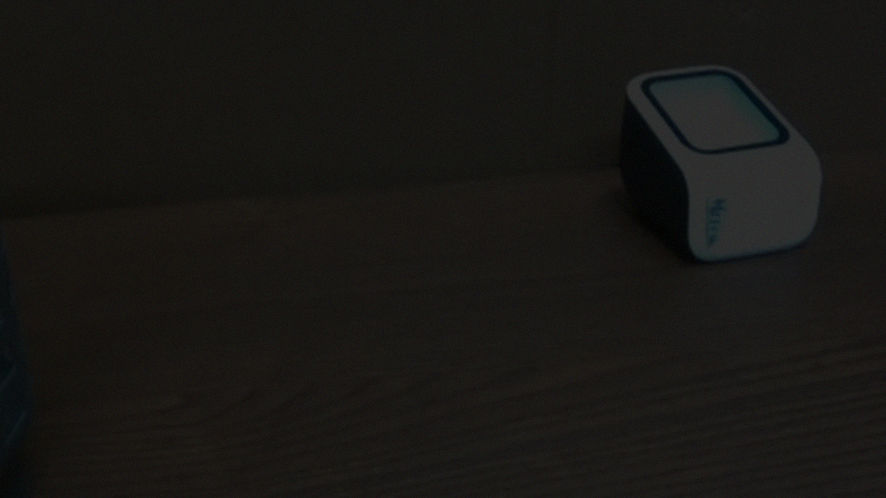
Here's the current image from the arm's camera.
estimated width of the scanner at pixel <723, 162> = 12.8 centimetres
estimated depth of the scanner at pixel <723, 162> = 46.5 centimetres
